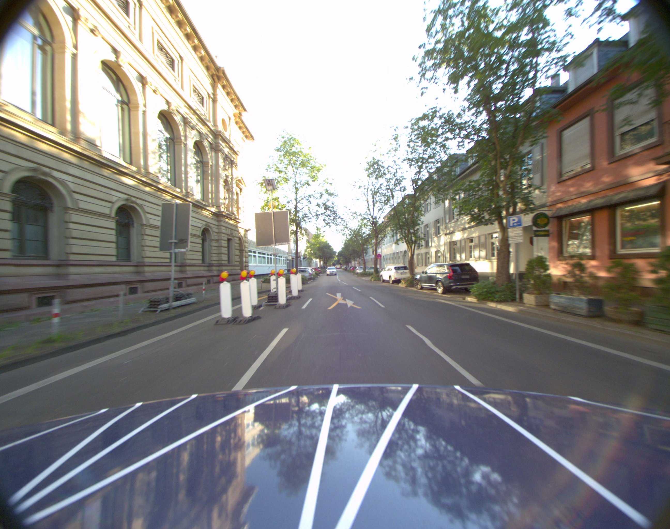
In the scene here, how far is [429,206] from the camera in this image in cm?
2542

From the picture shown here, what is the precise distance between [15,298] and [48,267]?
1407 mm

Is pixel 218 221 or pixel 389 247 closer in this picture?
pixel 218 221

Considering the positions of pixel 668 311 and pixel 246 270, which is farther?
pixel 246 270

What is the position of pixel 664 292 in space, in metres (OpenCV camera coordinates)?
(6.35, 0.50, 4.54)

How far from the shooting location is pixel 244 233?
24902 mm

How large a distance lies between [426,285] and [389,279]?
7.24m

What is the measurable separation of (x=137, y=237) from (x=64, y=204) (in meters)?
3.22

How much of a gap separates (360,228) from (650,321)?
1292 inches

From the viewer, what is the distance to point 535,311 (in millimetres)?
7722

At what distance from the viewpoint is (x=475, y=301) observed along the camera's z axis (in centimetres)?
1024

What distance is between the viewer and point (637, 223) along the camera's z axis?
8245mm

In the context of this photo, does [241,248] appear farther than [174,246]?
Yes

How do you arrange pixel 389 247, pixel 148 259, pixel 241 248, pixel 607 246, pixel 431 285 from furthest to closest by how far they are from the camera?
pixel 389 247 → pixel 241 248 → pixel 431 285 → pixel 148 259 → pixel 607 246

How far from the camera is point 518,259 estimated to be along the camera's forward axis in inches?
529

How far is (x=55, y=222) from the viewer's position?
7946 mm

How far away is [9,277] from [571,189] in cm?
1989

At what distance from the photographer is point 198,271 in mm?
15440

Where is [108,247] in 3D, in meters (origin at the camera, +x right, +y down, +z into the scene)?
(-9.11, -0.78, 9.42)

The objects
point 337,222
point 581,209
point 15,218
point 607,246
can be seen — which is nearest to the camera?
point 15,218

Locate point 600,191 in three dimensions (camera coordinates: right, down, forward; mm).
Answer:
(10127, -2915, 9010)

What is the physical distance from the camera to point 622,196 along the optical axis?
831 centimetres

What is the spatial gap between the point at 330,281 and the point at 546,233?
1974 cm
